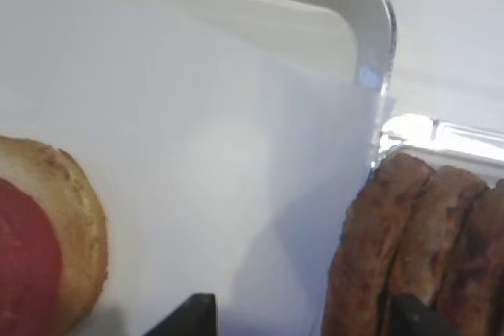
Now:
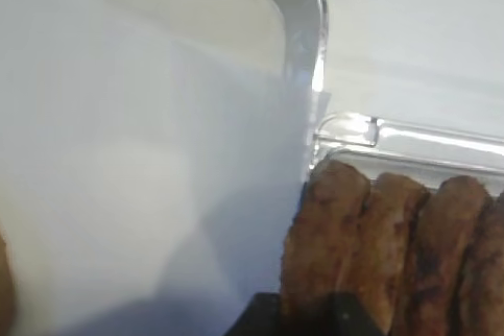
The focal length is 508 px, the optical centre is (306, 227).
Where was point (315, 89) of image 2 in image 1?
[383, 95]
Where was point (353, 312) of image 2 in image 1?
on the gripper
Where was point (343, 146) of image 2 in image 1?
[407, 143]
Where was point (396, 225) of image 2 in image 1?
[448, 209]
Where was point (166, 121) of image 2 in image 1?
[247, 120]
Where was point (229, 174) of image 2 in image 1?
[298, 169]
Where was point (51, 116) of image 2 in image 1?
[152, 111]
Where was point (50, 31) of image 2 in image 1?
[157, 40]
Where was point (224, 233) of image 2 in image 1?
[291, 222]
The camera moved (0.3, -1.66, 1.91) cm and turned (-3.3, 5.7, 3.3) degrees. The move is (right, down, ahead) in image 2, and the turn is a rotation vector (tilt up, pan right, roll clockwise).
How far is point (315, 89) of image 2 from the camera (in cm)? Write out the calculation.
In image 1: (383, 95)
Lens distortion: small
Without the rotation = (383, 95) rotated by (3.3, -5.7, -3.3) degrees = (324, 62)
Shift in y = 62 - 89 = -27 px
Pixels from centre = 62 - 227 = -165 px
Depth = (focal length * move down - pixels from centre * move ahead) / shift = (508 * (-1.66) - (-165) * 1.91) / (-27) = (-843.28 - (-315.15)) / (-27) = -528.13 / (-27) = 19.6 cm
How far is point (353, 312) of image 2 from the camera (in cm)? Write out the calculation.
In image 1: it moves with the camera, so can't triangulate
Estimated depth ~ 10.6 cm
